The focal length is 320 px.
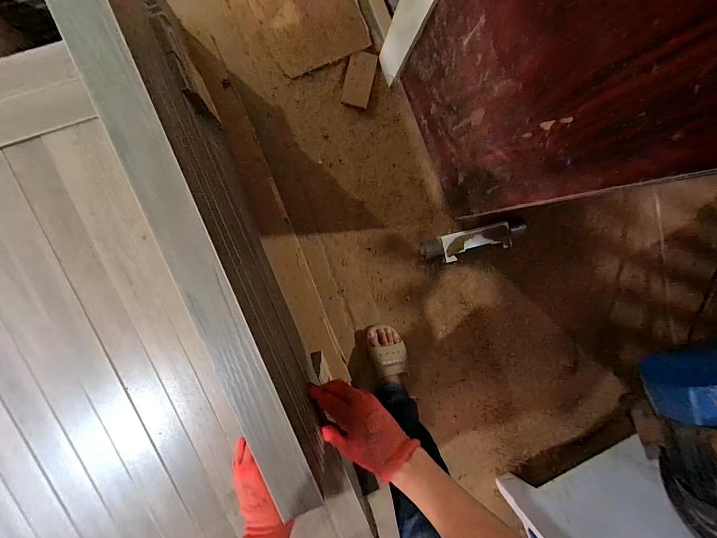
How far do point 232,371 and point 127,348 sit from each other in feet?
0.752

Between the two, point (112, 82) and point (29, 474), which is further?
point (29, 474)

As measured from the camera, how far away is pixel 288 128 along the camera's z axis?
0.862 meters

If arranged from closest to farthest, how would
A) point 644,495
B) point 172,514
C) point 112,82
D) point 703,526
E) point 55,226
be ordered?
1. point 112,82
2. point 55,226
3. point 172,514
4. point 703,526
5. point 644,495

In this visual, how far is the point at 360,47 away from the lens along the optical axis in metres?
0.853

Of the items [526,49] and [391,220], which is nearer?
[526,49]

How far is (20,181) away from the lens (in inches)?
15.84

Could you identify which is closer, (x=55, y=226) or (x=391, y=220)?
(x=55, y=226)

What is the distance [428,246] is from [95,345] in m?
0.763

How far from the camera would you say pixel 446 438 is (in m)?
1.018

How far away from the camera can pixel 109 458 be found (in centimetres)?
45.0

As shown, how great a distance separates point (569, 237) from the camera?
824mm

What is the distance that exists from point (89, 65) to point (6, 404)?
1.469 feet

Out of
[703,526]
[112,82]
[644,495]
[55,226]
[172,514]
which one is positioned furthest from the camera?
[644,495]

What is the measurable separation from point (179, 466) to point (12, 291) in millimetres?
319

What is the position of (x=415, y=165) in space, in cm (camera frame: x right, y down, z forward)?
(16.3, -29.9, 92.7)

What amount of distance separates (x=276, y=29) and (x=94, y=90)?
722 millimetres

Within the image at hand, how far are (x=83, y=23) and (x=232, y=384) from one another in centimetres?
33.7

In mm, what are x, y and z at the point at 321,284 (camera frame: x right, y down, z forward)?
(-104, 42, 906)

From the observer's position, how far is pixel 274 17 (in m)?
0.823

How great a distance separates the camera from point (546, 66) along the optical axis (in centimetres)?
43.0

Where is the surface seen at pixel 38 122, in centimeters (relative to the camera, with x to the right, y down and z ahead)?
(-39.8, -18.2, 40.2)

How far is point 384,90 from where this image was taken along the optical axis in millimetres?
880
